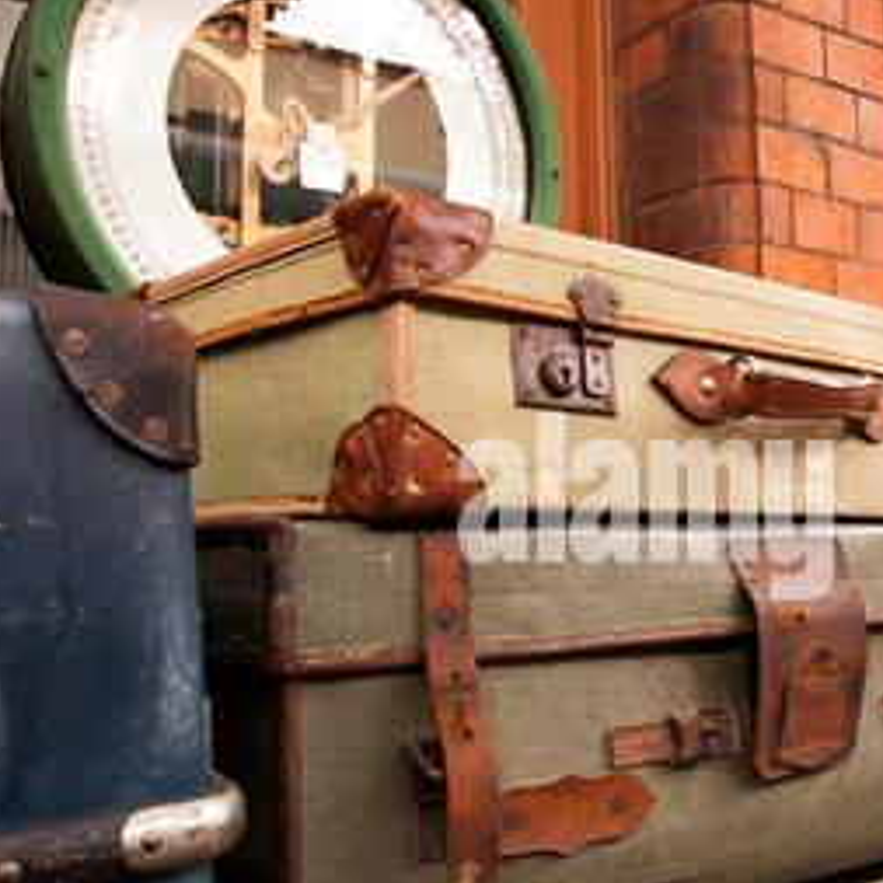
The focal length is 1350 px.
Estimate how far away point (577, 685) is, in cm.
99.3
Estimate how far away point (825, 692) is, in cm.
110.6
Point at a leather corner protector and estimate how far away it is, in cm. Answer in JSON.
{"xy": [127, 368], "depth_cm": 73.2}
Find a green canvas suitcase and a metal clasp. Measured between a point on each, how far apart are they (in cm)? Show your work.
Green canvas suitcase: pixel (605, 727), depth ≈ 100.0 cm
Metal clasp: pixel (570, 354), depth ≈ 103.7 cm
Gap in the image plane ≈ 28.3 cm
Depth gap = 103.7 - 100.0 = 3.7 cm
Straight-line distance = √(gap in the image plane² + depth gap²) = √(28.3² + 3.7²) = 28.5 cm
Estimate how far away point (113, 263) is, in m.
1.168
